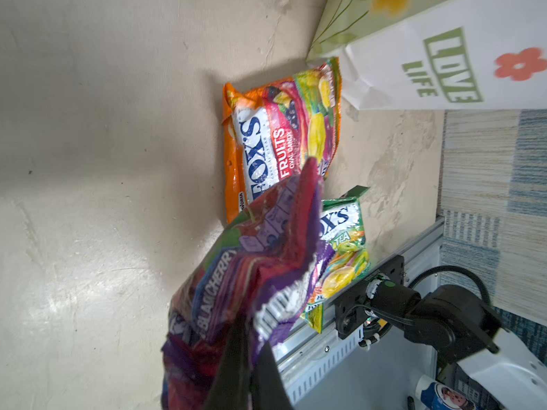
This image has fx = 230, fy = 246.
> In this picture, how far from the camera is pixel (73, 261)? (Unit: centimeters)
15.9cm
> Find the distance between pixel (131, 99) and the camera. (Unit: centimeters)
16.6cm
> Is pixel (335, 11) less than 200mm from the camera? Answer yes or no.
no
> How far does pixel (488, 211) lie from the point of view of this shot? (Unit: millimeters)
554mm
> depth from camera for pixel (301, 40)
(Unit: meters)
0.260m
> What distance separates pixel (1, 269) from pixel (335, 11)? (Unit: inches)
13.6in
